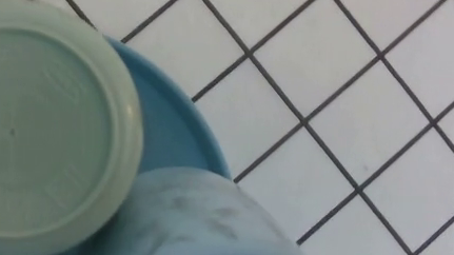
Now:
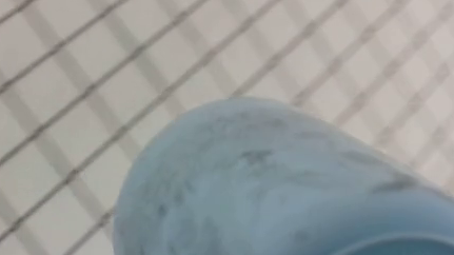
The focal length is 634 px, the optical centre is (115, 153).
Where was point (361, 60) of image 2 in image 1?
out of view
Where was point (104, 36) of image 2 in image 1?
out of view
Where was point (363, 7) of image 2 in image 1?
out of view
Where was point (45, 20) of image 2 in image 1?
out of view
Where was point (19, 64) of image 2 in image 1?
out of view
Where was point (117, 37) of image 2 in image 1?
out of view
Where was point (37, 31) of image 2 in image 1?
out of view
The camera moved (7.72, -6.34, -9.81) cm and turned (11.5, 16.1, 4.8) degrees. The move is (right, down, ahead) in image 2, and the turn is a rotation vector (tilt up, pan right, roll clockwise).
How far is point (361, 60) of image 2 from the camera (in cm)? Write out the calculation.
Match in image 1: out of view, so can't triangulate
Depth ≈ 60.6 cm
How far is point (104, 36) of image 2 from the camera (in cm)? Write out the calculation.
Match in image 1: out of view, so can't triangulate
Depth ≈ 50.7 cm
